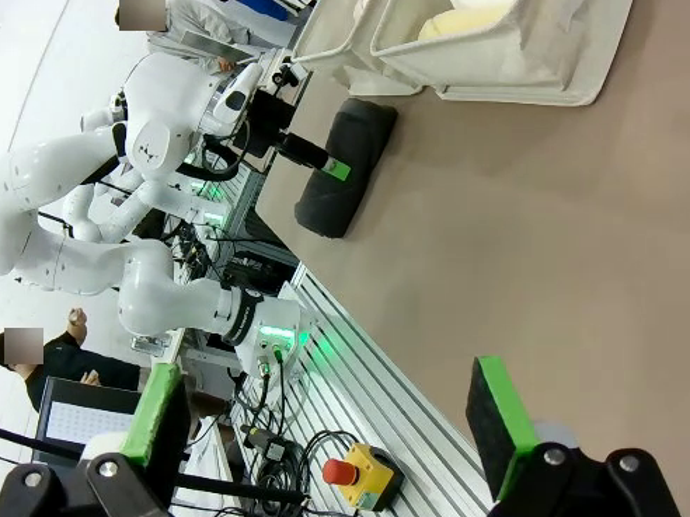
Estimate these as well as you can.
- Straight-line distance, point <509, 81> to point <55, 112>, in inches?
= 200.2
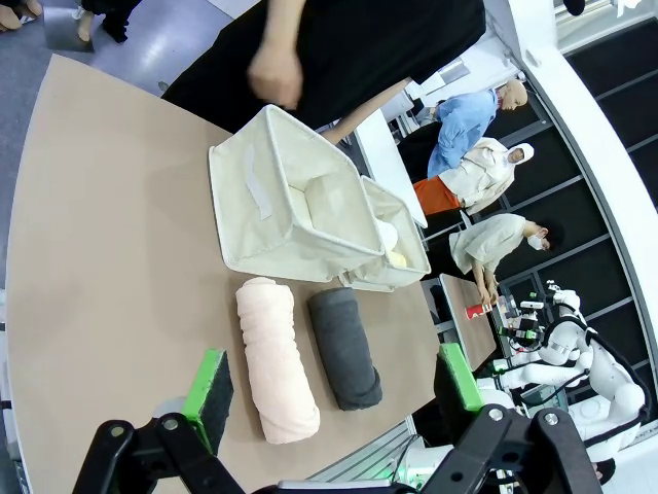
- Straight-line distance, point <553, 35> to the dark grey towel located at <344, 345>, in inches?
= 179.1
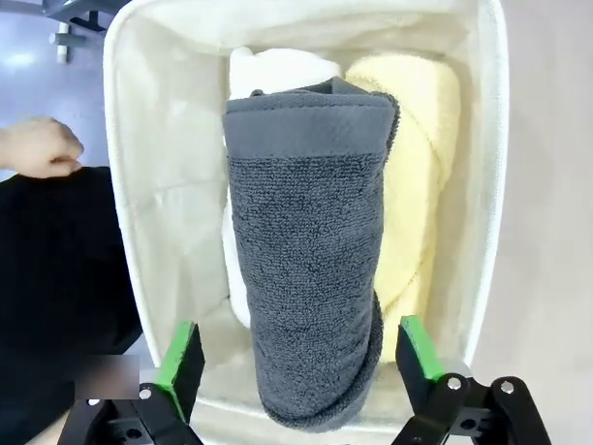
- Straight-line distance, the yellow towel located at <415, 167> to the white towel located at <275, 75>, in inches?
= 4.1
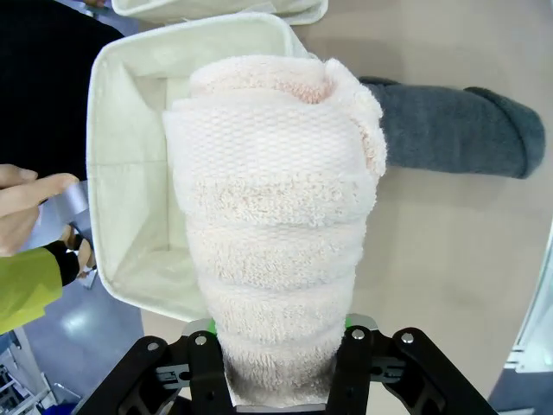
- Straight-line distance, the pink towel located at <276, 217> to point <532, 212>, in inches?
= 14.9
